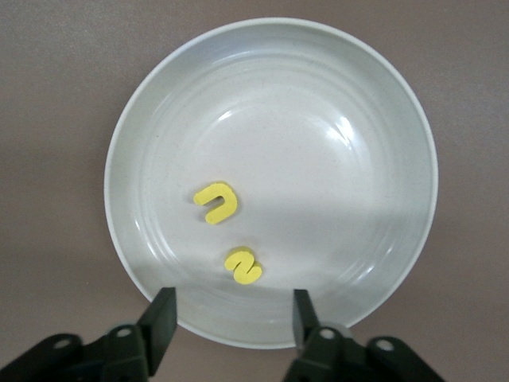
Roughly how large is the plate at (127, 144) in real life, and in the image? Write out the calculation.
Actual size ≈ 19.6 cm
Opposite edges: (111, 238), (428, 126)
Size in the image = √((428 - 111)² + (238 - 126)²) = 336 px
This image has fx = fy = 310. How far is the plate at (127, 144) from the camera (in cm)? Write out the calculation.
Depth = focal length · actual size / size in the image = 310 · 19.6 / 336 = 18.1 cm
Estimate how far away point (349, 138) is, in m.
0.197
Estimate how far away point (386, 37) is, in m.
0.195
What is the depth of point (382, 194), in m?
0.204
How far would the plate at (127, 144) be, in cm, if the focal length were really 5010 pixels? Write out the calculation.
Depth = focal length · actual size / size in the image = 5010 · 19.6 / 336 = 292.2 cm
